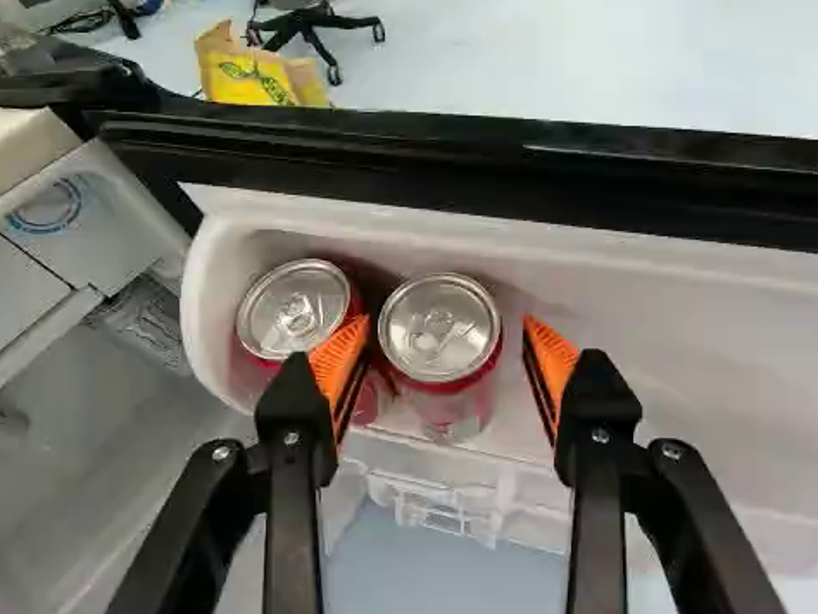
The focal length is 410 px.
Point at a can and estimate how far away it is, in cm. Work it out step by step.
Location: (439, 325)
Endpoints: (385, 357), (497, 357)
Span in pixels = 497 - 385 = 112 px
Real span ~ 4.7 cm
Depth = focal length * real span / span in pixels = 410 * 4.7 / 112 = 17.2 cm
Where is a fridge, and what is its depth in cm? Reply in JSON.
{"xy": [777, 287], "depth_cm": 15.3}
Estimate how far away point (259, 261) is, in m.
0.20
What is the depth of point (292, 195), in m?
0.18
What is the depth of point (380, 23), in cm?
188.7
